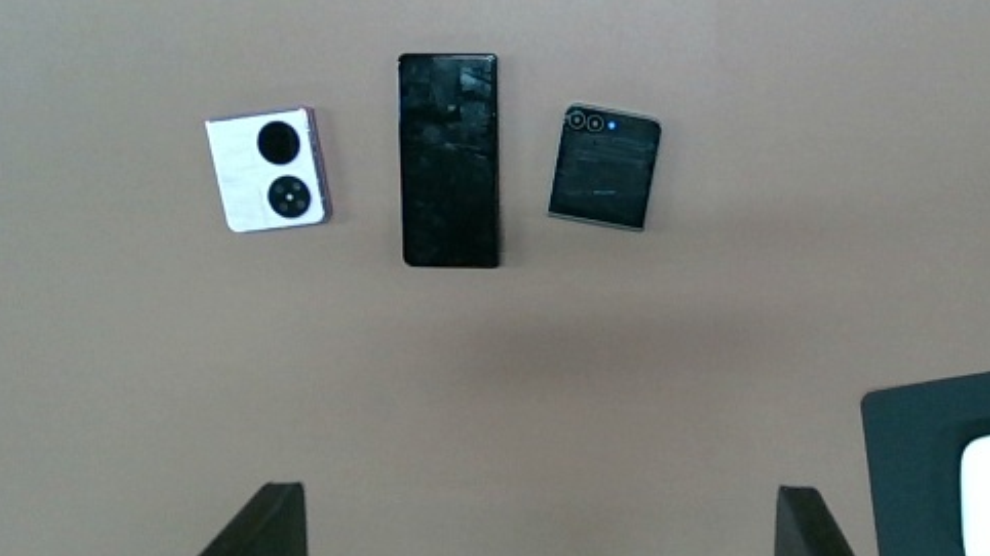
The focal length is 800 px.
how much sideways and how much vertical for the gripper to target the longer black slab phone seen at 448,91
9.4cm left, 10.7cm up
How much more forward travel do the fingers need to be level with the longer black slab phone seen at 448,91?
approximately 41.4cm
